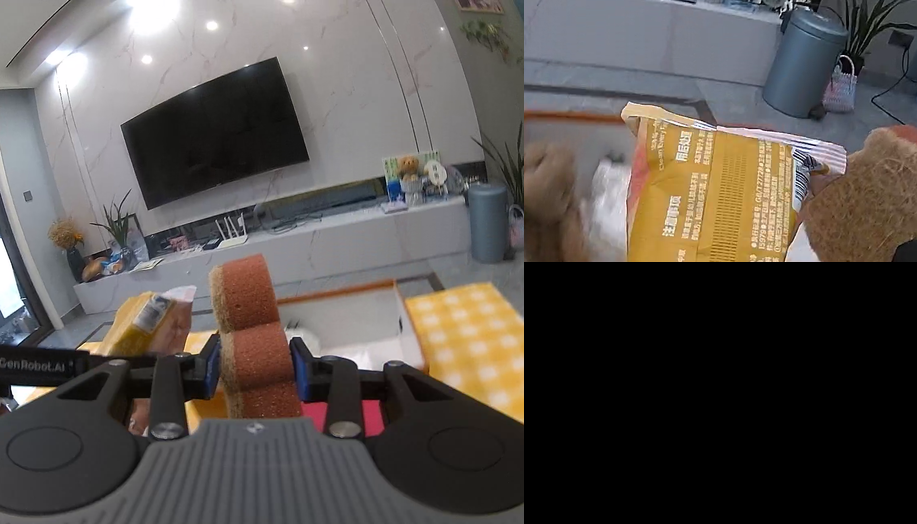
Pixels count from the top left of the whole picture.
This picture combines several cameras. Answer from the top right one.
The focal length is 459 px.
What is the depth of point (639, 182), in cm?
14.7
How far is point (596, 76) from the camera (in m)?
1.667
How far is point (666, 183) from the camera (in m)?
0.141
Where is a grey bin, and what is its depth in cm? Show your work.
Location: (804, 62)
Edge pixels: (777, 53), (831, 75)
Apparent size = sqrt((831 - 777)^2 + (75 - 53)^2) = 58 px
Physical size ≈ 22.9 cm
Depth = focal length * physical size / apparent size = 459 * 22.9 / 58 = 181.2 cm
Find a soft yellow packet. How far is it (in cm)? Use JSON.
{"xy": [706, 251], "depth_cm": 12.9}
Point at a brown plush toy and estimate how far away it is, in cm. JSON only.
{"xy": [547, 203], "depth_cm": 34.5}
